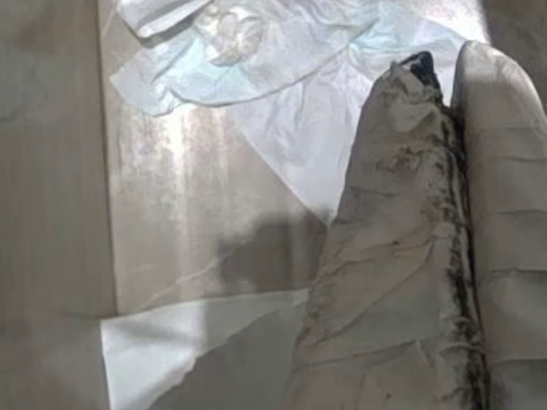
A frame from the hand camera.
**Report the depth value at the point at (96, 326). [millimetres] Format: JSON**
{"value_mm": 620}

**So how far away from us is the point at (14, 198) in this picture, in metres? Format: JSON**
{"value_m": 0.499}

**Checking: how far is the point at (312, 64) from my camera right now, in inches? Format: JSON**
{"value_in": 24.6}

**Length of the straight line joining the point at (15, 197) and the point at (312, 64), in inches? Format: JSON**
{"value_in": 8.8}

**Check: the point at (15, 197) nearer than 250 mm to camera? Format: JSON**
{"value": false}

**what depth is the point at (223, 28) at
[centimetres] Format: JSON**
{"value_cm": 62.2}

